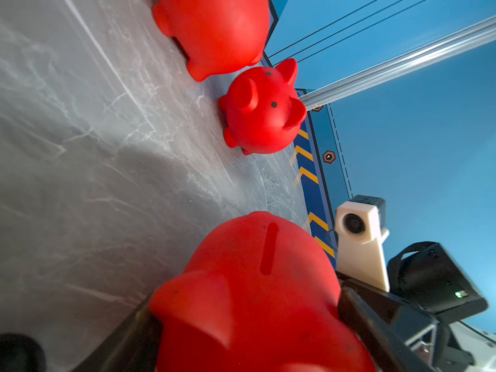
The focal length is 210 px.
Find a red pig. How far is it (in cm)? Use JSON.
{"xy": [261, 105], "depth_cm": 23.8}
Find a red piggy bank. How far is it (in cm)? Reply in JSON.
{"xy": [220, 30], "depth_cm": 19.4}
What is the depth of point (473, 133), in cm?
61.5
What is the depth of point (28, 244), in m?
0.094
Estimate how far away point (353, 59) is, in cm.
66.9
